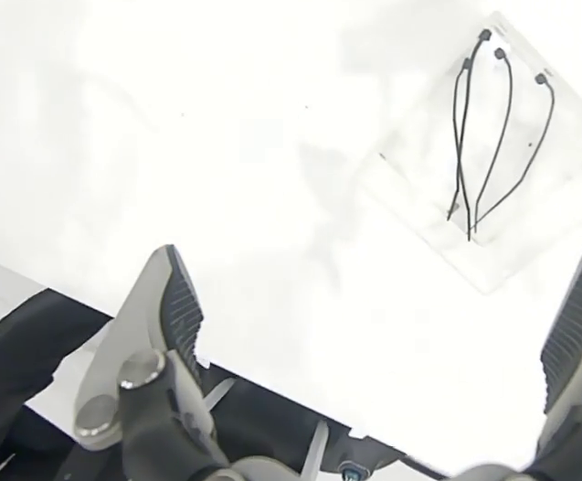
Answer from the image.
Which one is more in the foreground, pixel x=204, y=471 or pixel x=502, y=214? pixel x=204, y=471
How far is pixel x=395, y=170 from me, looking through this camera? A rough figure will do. 22 centimeters
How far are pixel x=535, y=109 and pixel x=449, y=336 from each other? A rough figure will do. 15 centimeters
